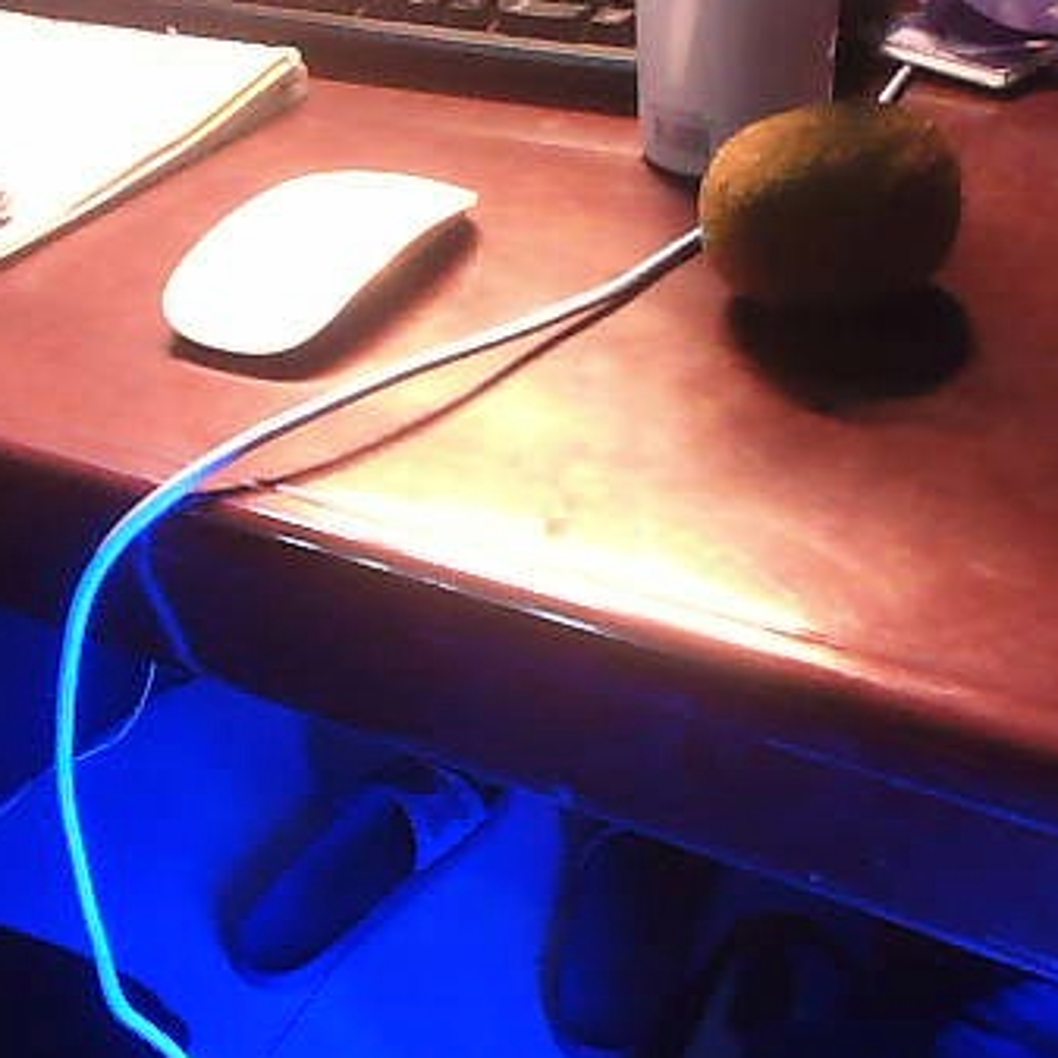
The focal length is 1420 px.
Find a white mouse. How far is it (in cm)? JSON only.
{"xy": [287, 262], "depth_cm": 41.6}
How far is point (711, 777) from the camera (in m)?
0.299
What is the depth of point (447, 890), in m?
1.170
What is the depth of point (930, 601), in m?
0.296
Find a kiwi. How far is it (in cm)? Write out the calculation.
Pixel: (830, 199)
Endpoints: (701, 207), (959, 207)
Apparent size = 959 - 701 = 258 px
True size ≈ 6.8 cm
Distance from the camera = focal length × true size / apparent size = 1420 × 6.8 / 258 = 37.4 cm
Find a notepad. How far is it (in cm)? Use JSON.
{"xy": [42, 111], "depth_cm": 52.5}
